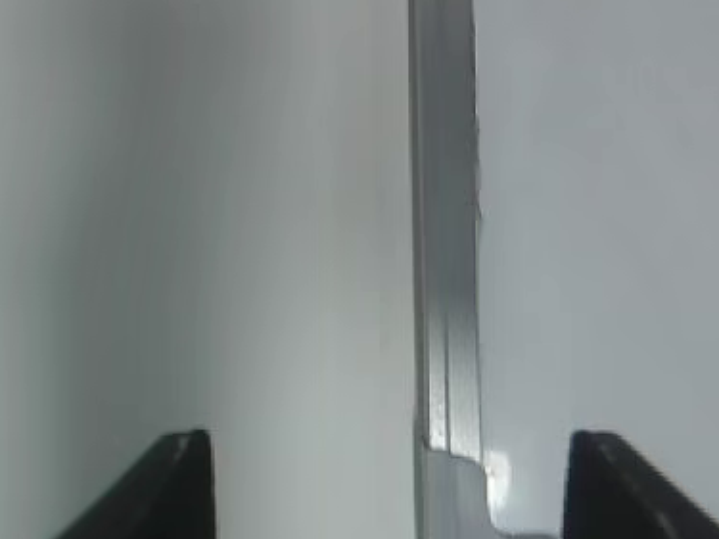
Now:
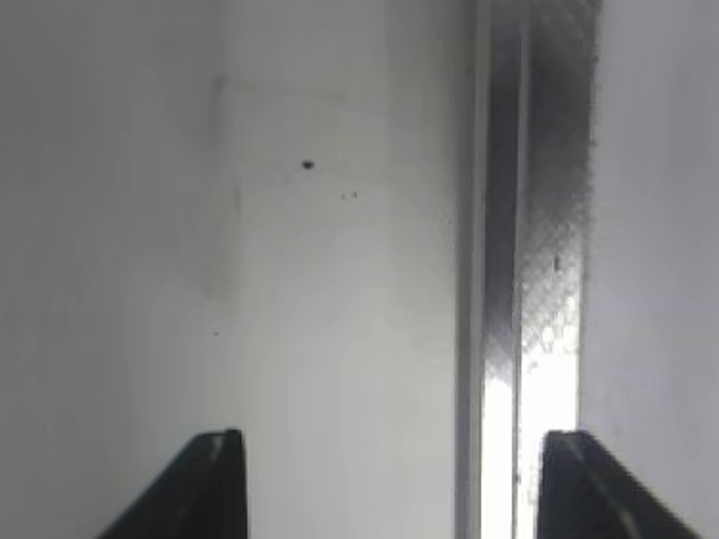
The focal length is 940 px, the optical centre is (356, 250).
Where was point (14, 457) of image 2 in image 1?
out of view
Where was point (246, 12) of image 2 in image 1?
out of view
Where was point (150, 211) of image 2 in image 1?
out of view
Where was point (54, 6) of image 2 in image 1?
out of view
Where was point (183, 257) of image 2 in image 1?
out of view
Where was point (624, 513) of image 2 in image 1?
on the gripper
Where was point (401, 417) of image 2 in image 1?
out of view
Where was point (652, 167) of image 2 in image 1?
out of view
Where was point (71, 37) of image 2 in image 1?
out of view
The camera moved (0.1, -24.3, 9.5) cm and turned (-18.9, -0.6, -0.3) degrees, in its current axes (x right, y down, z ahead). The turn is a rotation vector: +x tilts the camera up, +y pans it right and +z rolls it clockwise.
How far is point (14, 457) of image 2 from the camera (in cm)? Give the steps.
Match in image 1: out of view, so can't triangulate
Depth ≈ 15.5 cm
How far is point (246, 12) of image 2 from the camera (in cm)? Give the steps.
Match in image 1: out of view, so can't triangulate
Depth ≈ 13.7 cm
